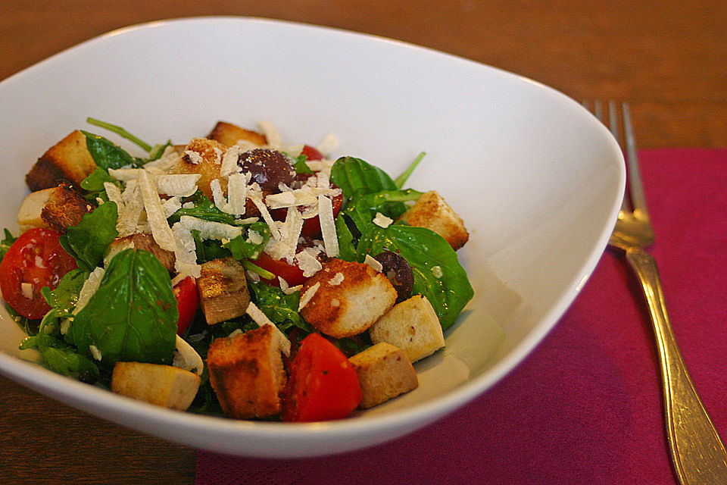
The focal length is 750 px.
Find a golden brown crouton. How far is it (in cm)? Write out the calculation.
Pixel: (345, 298)
Endpoints: (301, 305), (394, 289)
Span in the image = √((394 - 301)² + (305 - 289)²) = 94 px
True span ≈ 2.6 cm
Depth = focal length · true span / span in the image = 750 · 2.6 / 94 = 20.7 cm
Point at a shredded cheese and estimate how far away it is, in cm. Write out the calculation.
Pixel: (328, 226)
Endpoints: (322, 194), (333, 257)
Span in the image = √((333 - 322)² + (257 - 194)²) = 64 px
True span ≈ 2.0 cm
Depth = focal length · true span / span in the image = 750 · 2.0 / 64 = 23.4 cm
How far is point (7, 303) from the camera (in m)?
0.221
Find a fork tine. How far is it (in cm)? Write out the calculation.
Pixel: (633, 164)
Endpoints: (624, 104), (641, 214)
Span in the image = √((641 - 624)² + (214 - 104)²) = 111 px
True span ≈ 4.6 cm
Depth = focal length · true span / span in the image = 750 · 4.6 / 111 = 31.1 cm
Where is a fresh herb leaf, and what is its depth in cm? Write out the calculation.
Pixel: (129, 313)
Endpoints: (106, 364), (154, 257)
Span in the image = √((154 - 106)² + (364 - 257)²) = 117 px
True span ≈ 3.1 cm
Depth = focal length · true span / span in the image = 750 · 3.1 / 117 = 19.9 cm
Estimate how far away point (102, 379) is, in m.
0.205
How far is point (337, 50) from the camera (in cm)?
30.1
